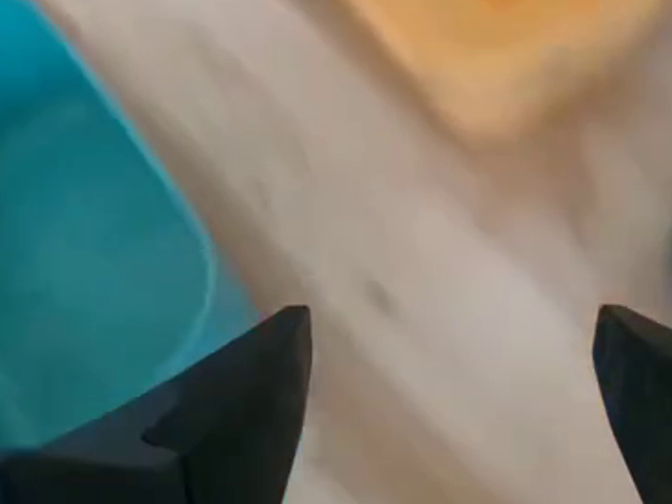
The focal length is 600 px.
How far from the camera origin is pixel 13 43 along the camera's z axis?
0.935 feet

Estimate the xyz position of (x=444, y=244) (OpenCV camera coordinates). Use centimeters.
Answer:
(4.9, -0.3, 26.6)

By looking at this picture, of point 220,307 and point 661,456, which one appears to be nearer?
point 661,456

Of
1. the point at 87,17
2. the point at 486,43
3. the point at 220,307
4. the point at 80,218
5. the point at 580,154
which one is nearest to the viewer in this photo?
the point at 220,307

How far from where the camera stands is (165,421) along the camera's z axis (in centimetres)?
6.7

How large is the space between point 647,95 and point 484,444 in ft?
0.569

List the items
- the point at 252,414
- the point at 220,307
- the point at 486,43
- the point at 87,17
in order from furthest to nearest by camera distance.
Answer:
the point at 87,17
the point at 486,43
the point at 220,307
the point at 252,414

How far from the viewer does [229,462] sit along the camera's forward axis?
7.2cm

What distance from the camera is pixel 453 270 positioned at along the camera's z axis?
261 mm

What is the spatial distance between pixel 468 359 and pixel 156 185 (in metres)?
0.174

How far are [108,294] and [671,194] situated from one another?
26.2 cm

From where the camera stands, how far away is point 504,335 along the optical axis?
24.8cm

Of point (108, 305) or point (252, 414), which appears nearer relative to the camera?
point (252, 414)

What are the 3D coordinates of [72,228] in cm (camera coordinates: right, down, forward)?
(-13.0, -1.2, 31.1)

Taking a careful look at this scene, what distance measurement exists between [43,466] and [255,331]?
2.09 inches

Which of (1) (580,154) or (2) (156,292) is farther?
(2) (156,292)

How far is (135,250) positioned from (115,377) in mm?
60

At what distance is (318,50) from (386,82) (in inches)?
1.68

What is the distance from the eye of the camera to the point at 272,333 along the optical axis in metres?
0.094

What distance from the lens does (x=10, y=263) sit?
0.314 m

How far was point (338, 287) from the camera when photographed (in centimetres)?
27.2

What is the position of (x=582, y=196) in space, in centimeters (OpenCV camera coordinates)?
(11.0, -2.5, 25.5)

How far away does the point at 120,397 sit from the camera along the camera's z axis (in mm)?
280
